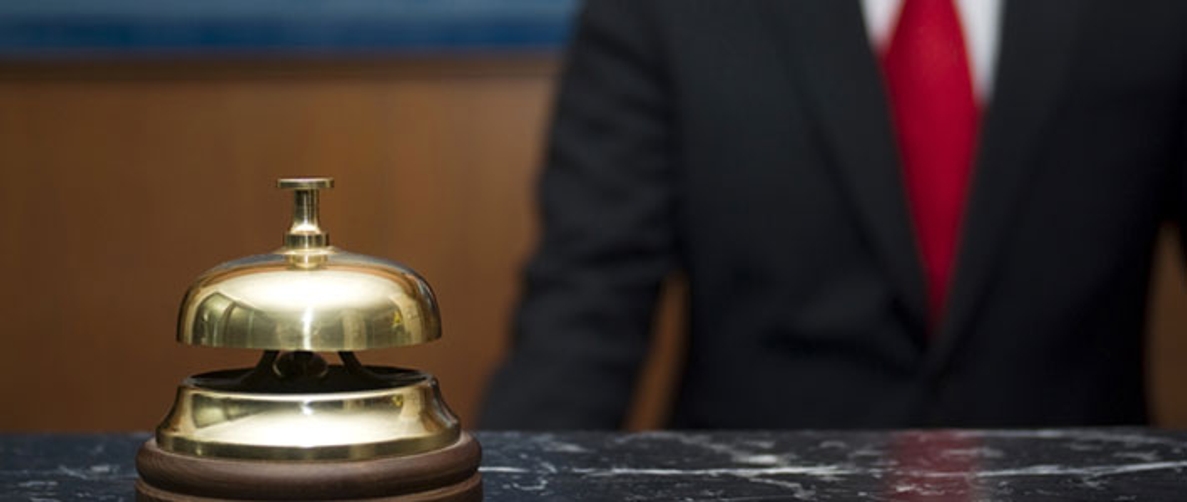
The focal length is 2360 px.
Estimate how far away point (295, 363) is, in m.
0.751
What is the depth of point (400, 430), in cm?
73.1
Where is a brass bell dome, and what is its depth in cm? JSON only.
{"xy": [308, 295], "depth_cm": 71.7}
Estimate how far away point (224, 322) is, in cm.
71.8
